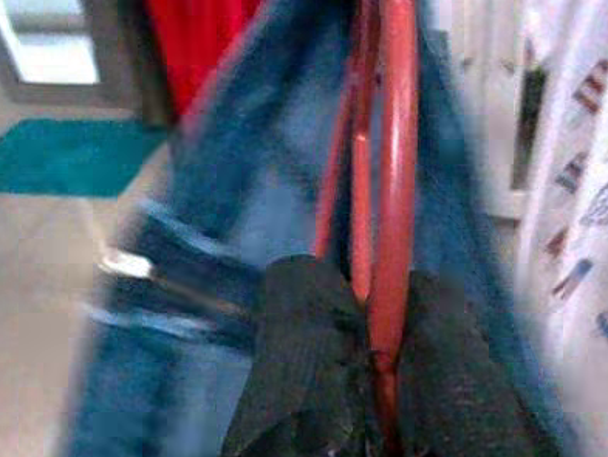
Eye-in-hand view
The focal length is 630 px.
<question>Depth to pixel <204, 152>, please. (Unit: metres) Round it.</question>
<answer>around 0.17 m</answer>
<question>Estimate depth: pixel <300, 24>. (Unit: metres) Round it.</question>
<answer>around 0.18 m</answer>
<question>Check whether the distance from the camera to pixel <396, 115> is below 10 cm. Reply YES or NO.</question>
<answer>YES</answer>
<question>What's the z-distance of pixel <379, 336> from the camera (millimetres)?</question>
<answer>around 76 mm</answer>
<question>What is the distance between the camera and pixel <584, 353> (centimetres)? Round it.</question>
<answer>around 66 cm</answer>
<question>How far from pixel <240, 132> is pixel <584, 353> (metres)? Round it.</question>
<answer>around 0.60 m</answer>
